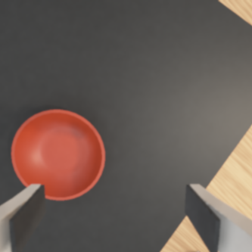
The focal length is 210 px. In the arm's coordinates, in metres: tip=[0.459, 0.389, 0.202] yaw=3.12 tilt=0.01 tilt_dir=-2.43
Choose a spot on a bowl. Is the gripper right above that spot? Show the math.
Bowl: at (58, 154)
Spot straight below the gripper: (114, 145)
Error right in the picture ≈ -0.066 m
Error up in the picture ≈ -0.009 m
Picture right, in the arm's axes = (cos(yaw), sin(yaw)) = (cos(3.12), sin(3.12)) = (-1.000, 0.022)
Picture up, in the arm's axes = (-sin(yaw), cos(yaw)) = (-0.022, -1.000)
Move = error right × picture right + error up × picture up = -0.066 × (-1.000, 0.022) + (-0.009) × (-0.022, -1.000) = (0.066, 0.008) m
Goal = tip + move = (0.459, 0.389) + (0.066, 0.008) = (0.525, 0.397) m
Distance to move = √(0.066² + 0.008²) = 0.066 m
Lined up (within 0.02 m)? 0.066 ≥ 0.02, so no
